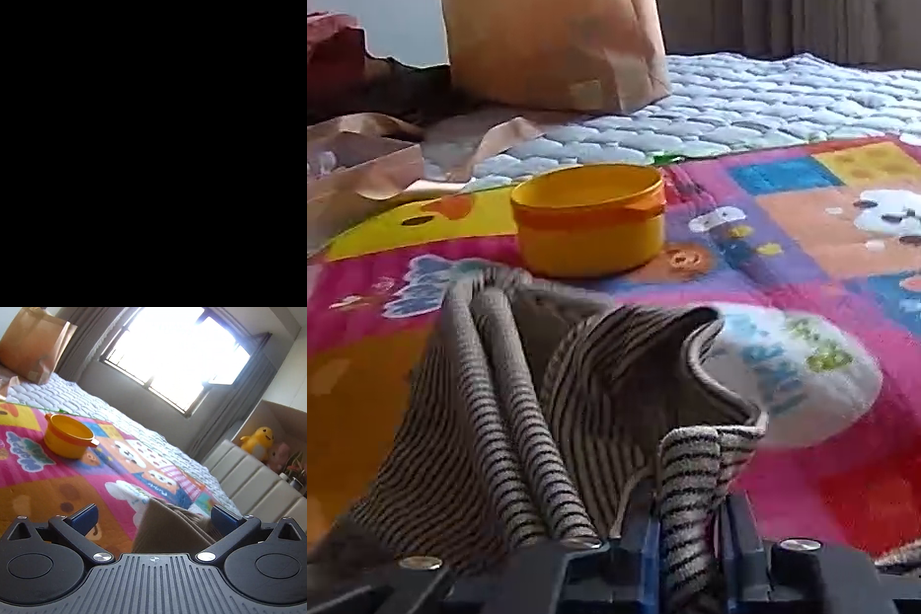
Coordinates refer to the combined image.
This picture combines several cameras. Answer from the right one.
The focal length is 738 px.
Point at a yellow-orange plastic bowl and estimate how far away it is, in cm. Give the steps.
Pixel: (590, 221)
Opposite edges: (517, 232), (664, 211)
Apparent span = √((664 - 517)² + (232 - 211)²) = 148 px
Real span ≈ 11.6 cm
Depth = focal length × real span / apparent span = 738 × 11.6 / 148 = 57.8 cm
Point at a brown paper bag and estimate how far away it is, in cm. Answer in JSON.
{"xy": [551, 4], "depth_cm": 97.8}
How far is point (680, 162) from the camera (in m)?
0.803
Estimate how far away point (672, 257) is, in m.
0.585
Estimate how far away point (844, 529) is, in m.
0.308
